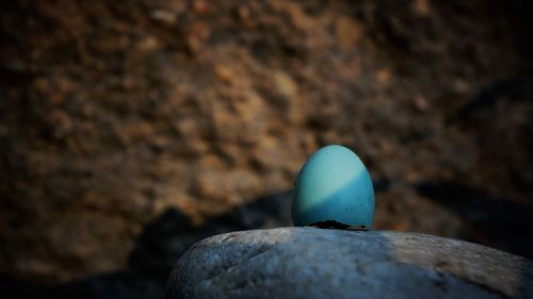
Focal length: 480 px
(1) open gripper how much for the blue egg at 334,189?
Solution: approx. 20 mm
